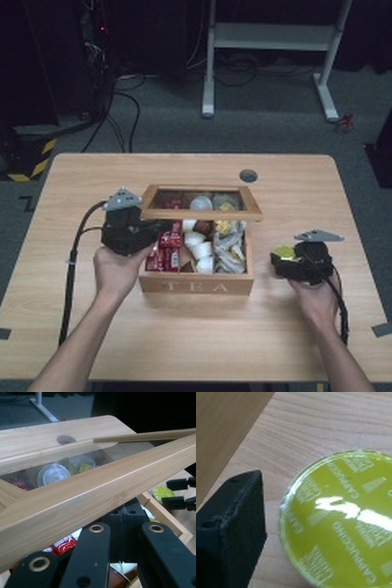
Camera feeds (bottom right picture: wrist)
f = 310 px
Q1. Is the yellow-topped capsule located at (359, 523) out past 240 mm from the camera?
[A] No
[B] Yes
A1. [A] No

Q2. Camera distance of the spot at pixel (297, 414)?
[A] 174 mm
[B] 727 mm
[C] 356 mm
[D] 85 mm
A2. [A] 174 mm

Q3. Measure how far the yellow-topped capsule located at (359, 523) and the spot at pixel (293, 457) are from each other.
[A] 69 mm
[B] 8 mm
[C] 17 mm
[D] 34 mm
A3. [A] 69 mm

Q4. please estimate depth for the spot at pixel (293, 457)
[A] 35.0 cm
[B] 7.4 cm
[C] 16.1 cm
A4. [C] 16.1 cm

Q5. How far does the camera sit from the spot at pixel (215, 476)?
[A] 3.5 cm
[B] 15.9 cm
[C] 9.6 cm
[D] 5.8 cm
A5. [B] 15.9 cm

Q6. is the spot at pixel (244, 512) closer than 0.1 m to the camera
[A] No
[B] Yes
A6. [B] Yes

